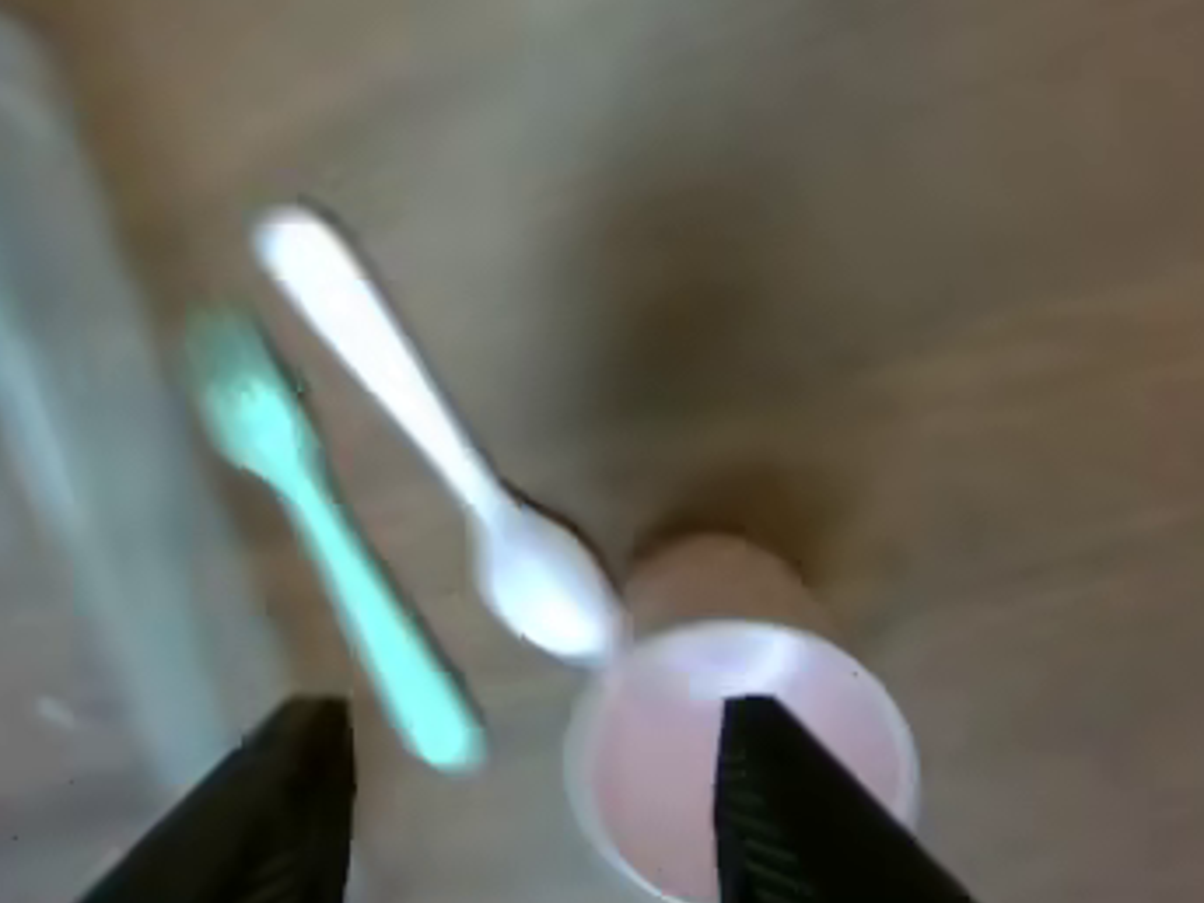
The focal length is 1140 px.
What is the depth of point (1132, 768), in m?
0.338
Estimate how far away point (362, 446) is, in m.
0.341
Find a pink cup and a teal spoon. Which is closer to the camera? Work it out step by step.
Pink cup: pixel (656, 764), depth ≈ 26.8 cm
Teal spoon: pixel (320, 544), depth ≈ 34.4 cm
Comparison: 26.8 < 34.4
Closer: pink cup
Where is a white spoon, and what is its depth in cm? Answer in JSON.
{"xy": [421, 435], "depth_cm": 33.7}
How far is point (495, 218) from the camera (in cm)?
32.5
